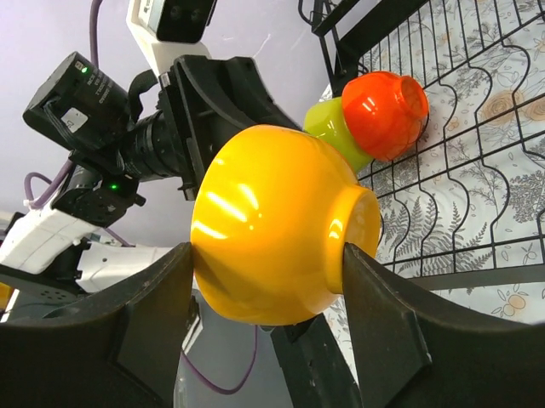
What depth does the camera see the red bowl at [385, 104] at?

0.365 m

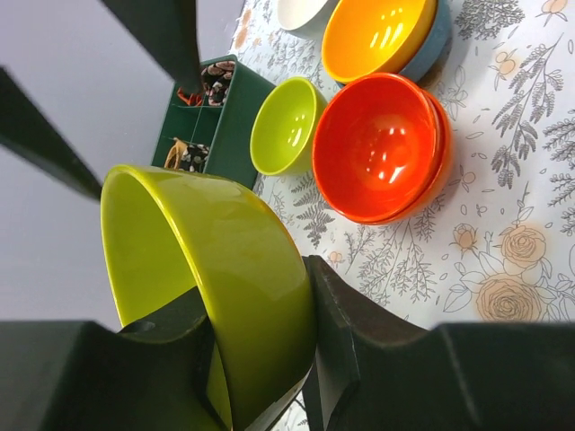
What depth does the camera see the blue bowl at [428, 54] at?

0.288 m

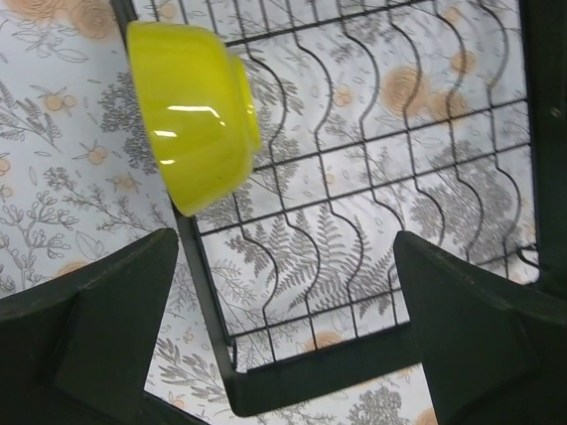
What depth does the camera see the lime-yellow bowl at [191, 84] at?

0.182 m

